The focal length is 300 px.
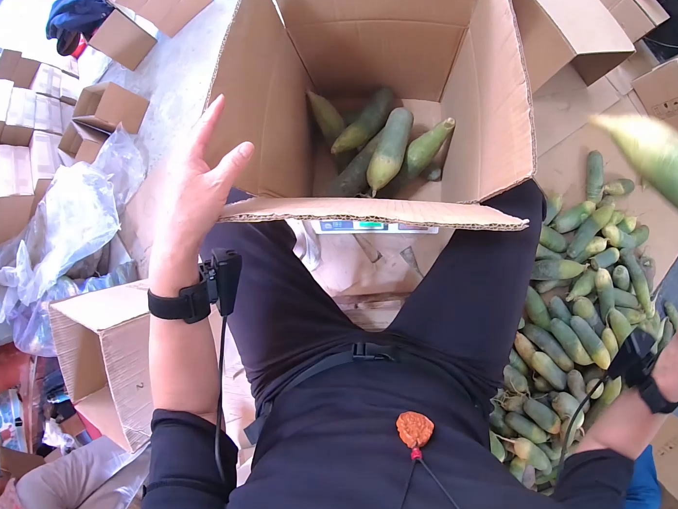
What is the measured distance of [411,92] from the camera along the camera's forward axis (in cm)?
63.0

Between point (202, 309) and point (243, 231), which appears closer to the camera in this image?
point (202, 309)

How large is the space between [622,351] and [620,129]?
0.222 meters

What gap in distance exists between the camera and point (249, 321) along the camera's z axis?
1.327 ft

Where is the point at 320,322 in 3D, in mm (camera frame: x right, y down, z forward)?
(-27, 99, 428)

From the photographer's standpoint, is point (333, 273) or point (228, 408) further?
point (228, 408)

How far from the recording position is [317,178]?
0.718m

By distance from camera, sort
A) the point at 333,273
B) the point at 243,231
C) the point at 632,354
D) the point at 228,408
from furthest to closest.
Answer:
the point at 228,408, the point at 333,273, the point at 243,231, the point at 632,354

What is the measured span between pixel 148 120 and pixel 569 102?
1604mm

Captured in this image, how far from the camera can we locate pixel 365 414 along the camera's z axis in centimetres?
26.7

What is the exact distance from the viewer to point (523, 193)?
1.149 ft

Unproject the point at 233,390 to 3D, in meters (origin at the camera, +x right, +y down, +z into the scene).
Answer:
(-0.408, 0.498, 0.994)

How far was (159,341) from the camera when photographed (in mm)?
243

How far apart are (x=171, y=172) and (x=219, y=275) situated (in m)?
0.114

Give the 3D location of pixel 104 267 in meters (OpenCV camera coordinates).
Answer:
(-1.091, 0.043, 1.068)

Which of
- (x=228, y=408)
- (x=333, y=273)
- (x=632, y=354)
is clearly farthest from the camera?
(x=228, y=408)

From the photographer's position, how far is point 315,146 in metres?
0.704

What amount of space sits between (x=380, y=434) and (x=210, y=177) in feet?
0.882

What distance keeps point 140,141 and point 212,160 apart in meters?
1.024

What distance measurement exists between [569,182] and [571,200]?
0.058 metres

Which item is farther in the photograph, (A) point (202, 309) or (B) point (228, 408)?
(B) point (228, 408)

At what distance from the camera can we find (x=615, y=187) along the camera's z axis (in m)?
0.638

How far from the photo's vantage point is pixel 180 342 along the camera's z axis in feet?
0.790
